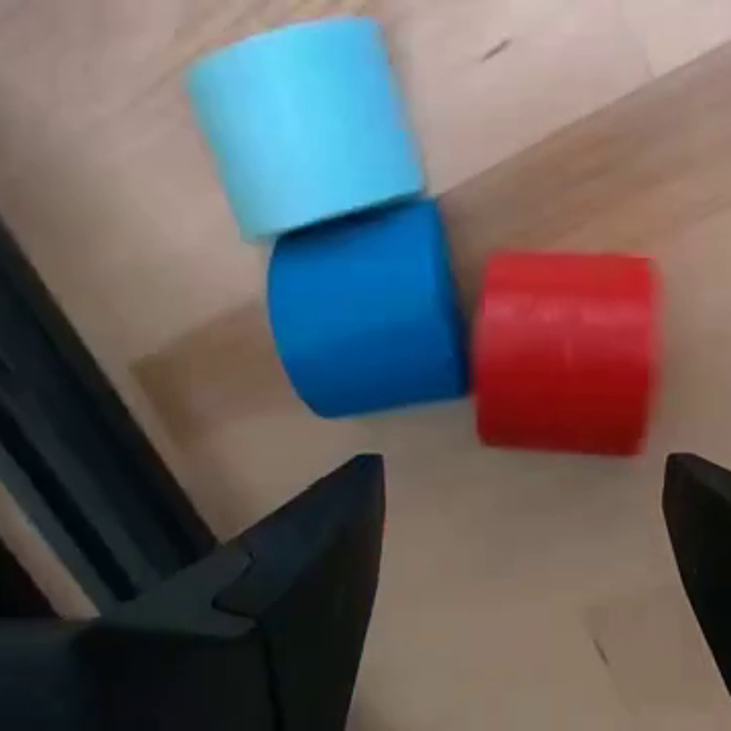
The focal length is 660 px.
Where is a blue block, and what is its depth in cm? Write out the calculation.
Position in the image: (368, 331)
Opposite edges: (344, 221), (386, 407)
Apparent span = sqrt((386 - 344)^2 + (407 - 221)^2) = 191 px
True span: about 3.3 cm
Distance from the camera = focal length * true span / apparent span = 660 * 3.3 / 191 = 11.4 cm
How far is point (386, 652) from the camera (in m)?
0.159
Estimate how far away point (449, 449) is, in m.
0.137
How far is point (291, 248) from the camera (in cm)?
11.4
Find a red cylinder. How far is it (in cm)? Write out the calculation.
Position in the image: (567, 323)
Opposite edges: (563, 448), (569, 254)
Apparent span = sqrt((569 - 563)^2 + (448 - 254)^2) = 194 px
True span: about 3.4 cm
Distance from the camera = focal length * true span / apparent span = 660 * 3.4 / 194 = 11.6 cm
